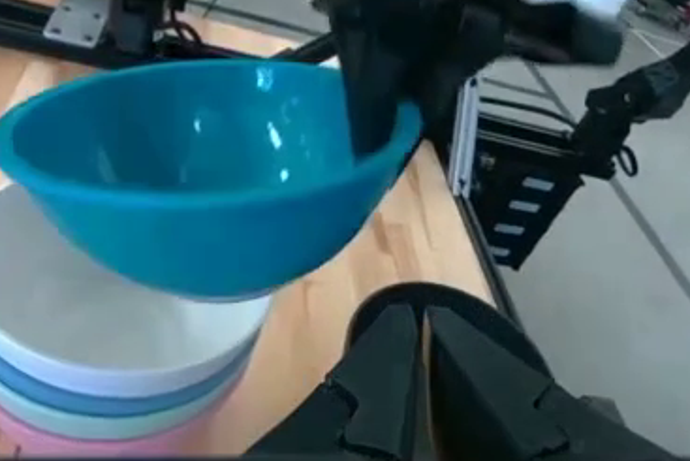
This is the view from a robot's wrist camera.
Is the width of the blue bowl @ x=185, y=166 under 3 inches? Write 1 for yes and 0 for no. 0
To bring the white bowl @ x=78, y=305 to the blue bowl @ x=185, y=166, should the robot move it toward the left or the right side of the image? right
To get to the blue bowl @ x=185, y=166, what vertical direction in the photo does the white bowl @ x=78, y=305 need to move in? up
